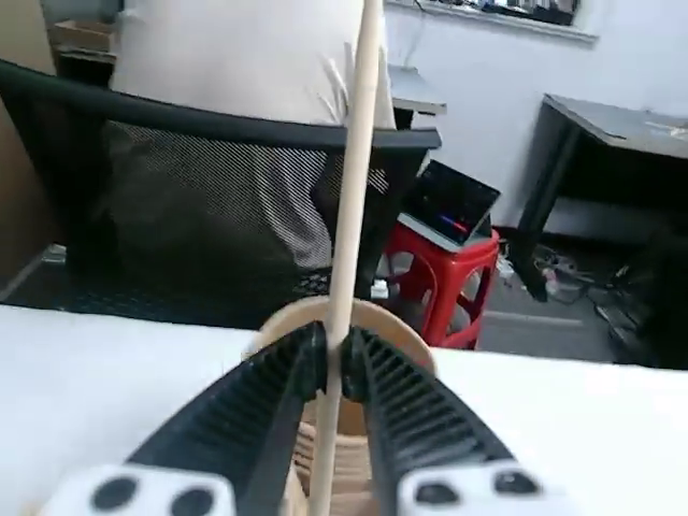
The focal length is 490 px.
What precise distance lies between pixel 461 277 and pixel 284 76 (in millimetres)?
854

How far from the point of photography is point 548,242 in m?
2.154

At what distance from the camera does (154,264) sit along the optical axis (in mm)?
676

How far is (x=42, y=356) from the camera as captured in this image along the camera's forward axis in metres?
0.396

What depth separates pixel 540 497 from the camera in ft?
0.245

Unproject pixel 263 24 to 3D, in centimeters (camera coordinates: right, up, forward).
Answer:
(-9.3, 28.6, 61.6)

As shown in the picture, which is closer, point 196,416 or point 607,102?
point 196,416

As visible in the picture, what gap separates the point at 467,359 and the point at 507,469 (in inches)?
15.95

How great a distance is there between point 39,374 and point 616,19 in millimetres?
2145

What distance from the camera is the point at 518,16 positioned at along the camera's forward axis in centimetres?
184.1

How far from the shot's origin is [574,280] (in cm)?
196.0

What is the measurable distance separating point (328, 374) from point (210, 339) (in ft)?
1.051

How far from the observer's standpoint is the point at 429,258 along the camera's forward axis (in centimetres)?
132.2

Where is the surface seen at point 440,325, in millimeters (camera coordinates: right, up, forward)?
(288, -207, 1377)

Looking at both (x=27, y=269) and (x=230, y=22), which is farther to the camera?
(x=27, y=269)

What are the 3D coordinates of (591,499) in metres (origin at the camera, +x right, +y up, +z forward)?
(0.187, -0.183, 0.361)

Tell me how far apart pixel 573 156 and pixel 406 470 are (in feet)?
6.692

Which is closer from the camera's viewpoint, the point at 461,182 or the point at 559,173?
the point at 461,182

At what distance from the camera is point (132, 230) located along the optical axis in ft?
2.118

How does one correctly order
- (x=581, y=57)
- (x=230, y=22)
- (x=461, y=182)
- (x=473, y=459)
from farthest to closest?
(x=581, y=57)
(x=461, y=182)
(x=230, y=22)
(x=473, y=459)

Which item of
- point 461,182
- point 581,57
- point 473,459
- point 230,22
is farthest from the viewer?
point 581,57

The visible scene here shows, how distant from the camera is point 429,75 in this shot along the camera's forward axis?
6.300 ft

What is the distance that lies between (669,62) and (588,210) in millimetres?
626
